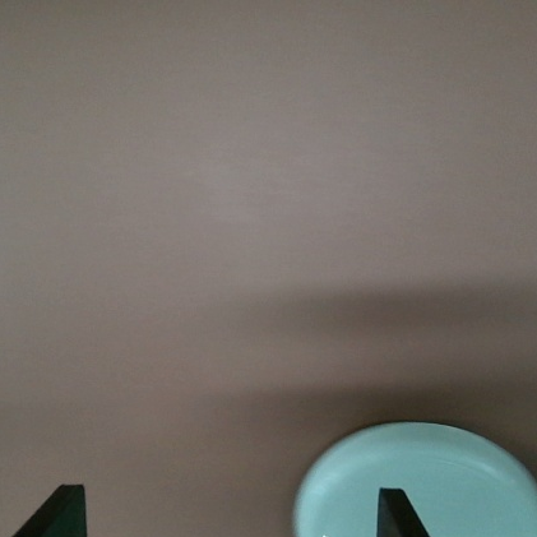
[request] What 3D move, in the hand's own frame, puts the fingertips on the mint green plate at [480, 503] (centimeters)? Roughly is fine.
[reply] right: 16cm / down: 9cm / forward: 18cm
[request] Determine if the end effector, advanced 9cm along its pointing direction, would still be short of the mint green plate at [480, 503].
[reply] yes
